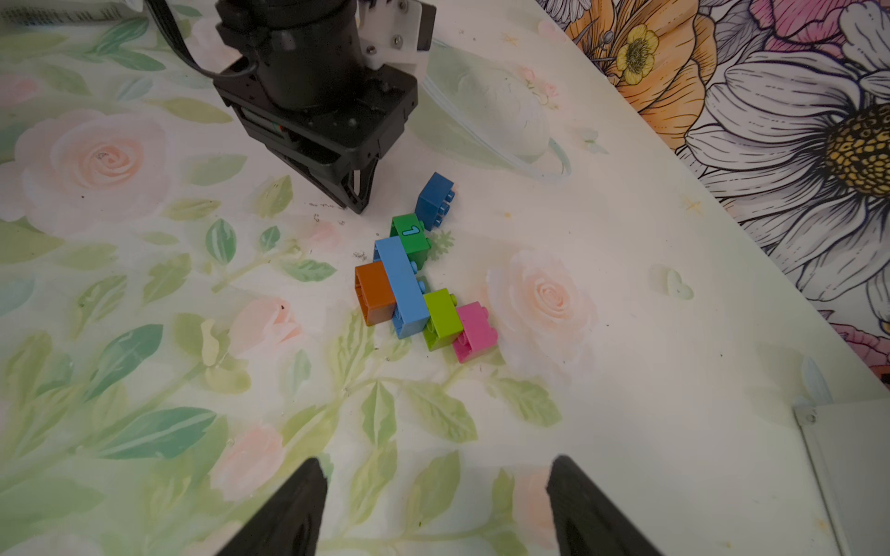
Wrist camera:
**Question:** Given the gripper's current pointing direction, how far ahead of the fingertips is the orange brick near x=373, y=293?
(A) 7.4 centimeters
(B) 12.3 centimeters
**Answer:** (B) 12.3 centimeters

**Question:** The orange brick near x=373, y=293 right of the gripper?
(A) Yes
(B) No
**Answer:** (B) No

